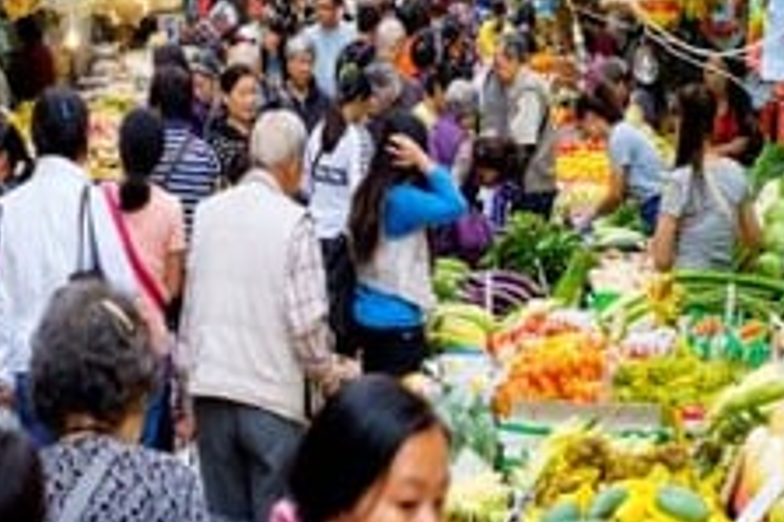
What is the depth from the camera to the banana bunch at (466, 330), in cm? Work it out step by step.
Edge pixels: (426, 327), (497, 327)
Real span across the view ~ 33.7 cm
Span in pixels = 497 - 426 = 71 px
Focal length ~ 2160 px
Depth = focal length * real span / span in pixels = 2160 * 33.7 / 71 = 1025.2 cm
